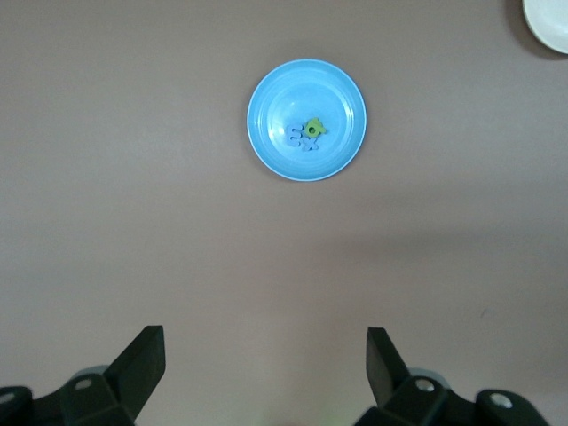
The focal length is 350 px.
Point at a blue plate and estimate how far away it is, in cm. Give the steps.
Location: (306, 120)
Edges: (307, 59), (307, 180)
Apparent size = 180 - 59 = 121 px
Real size ~ 19.9 cm
Depth = focal length * real size / apparent size = 350 * 19.9 / 121 = 57.6 cm
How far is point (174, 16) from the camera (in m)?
0.577
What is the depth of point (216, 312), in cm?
65.8
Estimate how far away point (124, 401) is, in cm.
11.7
